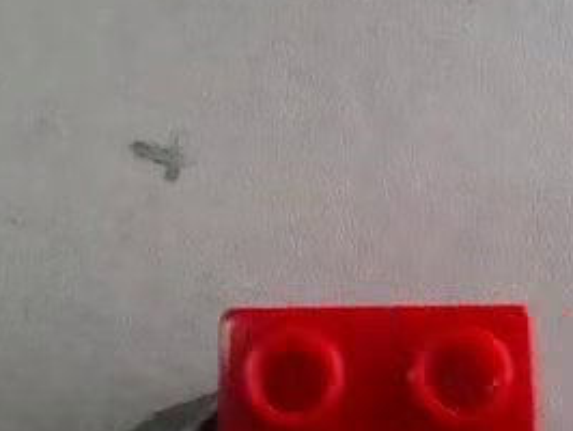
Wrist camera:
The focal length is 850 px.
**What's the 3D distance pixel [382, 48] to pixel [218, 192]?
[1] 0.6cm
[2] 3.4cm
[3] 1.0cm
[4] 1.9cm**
2

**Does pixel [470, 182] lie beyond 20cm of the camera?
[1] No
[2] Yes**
1

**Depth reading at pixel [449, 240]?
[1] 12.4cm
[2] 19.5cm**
1

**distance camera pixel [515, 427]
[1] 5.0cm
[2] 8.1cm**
2

